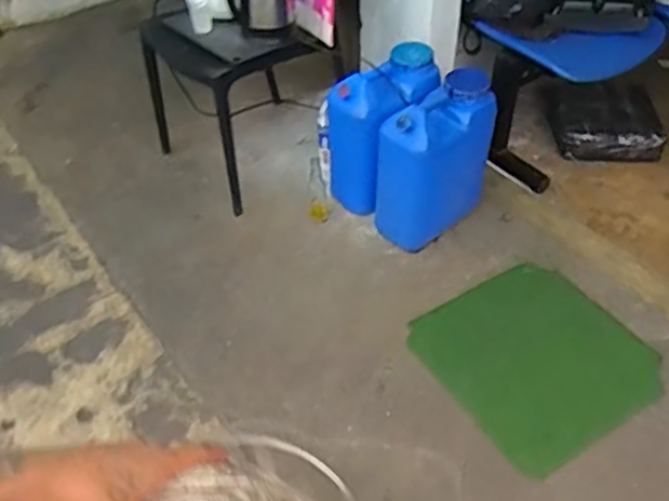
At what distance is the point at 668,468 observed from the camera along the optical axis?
139.7 cm

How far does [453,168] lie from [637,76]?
3.668ft

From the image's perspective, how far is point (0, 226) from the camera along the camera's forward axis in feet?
6.333

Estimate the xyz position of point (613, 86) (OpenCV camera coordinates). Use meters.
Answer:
(0.957, -0.562, 2.316)

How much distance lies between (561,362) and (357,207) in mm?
720

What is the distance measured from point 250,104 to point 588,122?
44.43 inches

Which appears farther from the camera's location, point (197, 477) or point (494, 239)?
point (494, 239)

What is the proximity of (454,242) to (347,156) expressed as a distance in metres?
0.384

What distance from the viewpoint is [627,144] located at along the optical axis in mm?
2119

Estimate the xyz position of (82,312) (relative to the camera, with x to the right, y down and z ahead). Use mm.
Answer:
(-655, 162, 1755)

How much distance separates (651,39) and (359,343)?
3.900 feet

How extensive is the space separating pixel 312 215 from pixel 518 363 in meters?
0.704

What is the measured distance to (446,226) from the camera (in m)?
1.838

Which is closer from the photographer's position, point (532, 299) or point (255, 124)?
point (532, 299)

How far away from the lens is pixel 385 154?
1736 mm

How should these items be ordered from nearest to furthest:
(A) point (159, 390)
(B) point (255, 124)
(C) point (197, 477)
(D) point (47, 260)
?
1. (C) point (197, 477)
2. (A) point (159, 390)
3. (D) point (47, 260)
4. (B) point (255, 124)

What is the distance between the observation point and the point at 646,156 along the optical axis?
6.985ft

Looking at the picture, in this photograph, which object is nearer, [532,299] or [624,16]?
[532,299]

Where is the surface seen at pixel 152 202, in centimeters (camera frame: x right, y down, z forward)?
(-55.6, -14.7, 206.6)

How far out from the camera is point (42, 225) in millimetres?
1952

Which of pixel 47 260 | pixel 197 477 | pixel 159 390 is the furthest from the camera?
pixel 47 260

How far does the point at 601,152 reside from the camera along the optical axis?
83.55 inches

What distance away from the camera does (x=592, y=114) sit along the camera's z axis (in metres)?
2.155
